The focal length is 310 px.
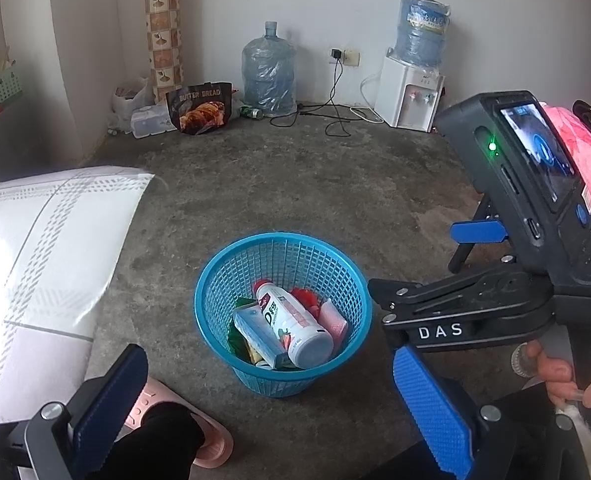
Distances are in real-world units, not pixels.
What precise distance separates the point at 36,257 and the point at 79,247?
25mm

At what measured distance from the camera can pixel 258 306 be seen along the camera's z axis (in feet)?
1.83

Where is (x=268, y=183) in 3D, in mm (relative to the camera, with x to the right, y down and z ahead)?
(-92, -194, 1041)

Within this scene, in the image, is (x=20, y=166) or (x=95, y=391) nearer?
(x=95, y=391)

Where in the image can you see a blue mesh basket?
[218,273]

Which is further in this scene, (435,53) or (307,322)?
(435,53)

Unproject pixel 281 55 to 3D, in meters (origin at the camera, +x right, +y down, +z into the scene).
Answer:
(-0.047, -0.890, 1.281)

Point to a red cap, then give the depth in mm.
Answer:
(260, 283), 571 mm

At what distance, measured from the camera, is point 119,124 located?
1.31 m

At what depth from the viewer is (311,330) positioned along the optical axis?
422 millimetres

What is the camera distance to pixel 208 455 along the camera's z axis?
418 millimetres

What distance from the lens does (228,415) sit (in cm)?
50.1

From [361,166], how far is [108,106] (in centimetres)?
128.8

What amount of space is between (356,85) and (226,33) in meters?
0.77

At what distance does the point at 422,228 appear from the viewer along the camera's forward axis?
94.6cm

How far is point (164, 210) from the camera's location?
904 millimetres

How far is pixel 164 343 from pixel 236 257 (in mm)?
274

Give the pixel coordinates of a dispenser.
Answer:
(411, 95)

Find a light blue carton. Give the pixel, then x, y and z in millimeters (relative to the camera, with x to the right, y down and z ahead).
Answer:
(260,335), at (-59, 162, 500)

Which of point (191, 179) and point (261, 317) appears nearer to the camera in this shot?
point (261, 317)

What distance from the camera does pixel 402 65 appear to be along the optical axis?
1.31 metres
